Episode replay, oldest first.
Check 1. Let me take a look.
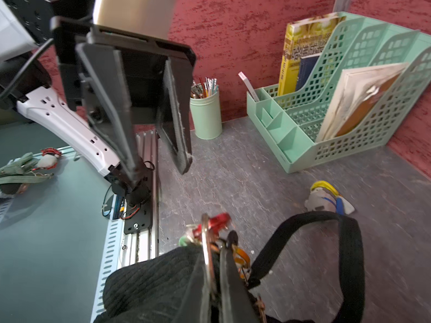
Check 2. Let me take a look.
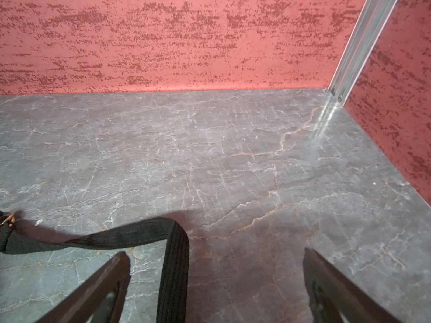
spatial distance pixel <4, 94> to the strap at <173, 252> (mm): 555
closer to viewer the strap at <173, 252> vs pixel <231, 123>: strap at <173, 252>
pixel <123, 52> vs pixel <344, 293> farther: pixel <123, 52>
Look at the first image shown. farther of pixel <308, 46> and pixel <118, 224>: pixel <308, 46>
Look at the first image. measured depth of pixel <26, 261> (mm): 447
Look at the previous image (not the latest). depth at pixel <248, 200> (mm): 494
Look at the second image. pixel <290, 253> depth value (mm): 182
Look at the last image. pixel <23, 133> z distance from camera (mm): 303
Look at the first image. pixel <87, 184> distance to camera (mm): 588
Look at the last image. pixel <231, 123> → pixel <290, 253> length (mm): 206
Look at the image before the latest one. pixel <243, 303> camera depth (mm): 63
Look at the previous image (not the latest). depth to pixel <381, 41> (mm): 489
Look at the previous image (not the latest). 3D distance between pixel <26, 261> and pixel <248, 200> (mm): 573
